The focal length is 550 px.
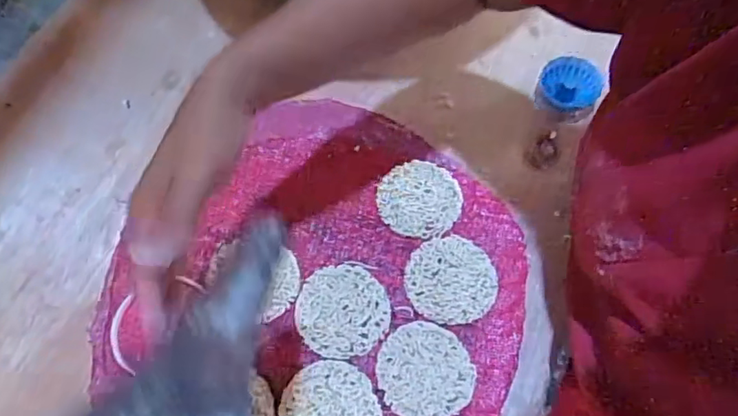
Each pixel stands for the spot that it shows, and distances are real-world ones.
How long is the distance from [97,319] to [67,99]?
0.26 metres

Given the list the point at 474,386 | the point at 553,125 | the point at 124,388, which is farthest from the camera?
the point at 553,125

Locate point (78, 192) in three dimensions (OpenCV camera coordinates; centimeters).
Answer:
(-28.0, -1.5, 52.9)

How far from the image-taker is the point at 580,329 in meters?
0.47

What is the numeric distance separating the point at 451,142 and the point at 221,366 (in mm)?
383

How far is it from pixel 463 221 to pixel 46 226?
39.1 centimetres

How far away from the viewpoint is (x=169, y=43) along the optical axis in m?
0.63

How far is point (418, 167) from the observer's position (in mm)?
537

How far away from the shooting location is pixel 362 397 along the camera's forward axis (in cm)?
44.3

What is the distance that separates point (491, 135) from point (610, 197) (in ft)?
0.44

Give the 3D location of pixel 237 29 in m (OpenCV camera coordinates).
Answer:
(-0.150, -0.204, 0.625)

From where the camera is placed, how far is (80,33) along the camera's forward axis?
645mm

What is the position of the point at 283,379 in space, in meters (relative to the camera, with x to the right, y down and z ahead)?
(-0.070, 0.141, 0.453)

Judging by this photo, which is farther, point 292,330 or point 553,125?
point 553,125

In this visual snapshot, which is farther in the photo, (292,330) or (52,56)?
(52,56)

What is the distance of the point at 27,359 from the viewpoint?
469mm

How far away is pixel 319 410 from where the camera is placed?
1.433 ft

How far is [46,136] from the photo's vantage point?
0.56m

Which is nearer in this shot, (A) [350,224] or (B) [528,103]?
(A) [350,224]

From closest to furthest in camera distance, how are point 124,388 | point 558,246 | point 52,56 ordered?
point 124,388, point 558,246, point 52,56

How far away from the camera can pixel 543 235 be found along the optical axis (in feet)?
1.67

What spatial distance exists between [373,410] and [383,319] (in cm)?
7.5
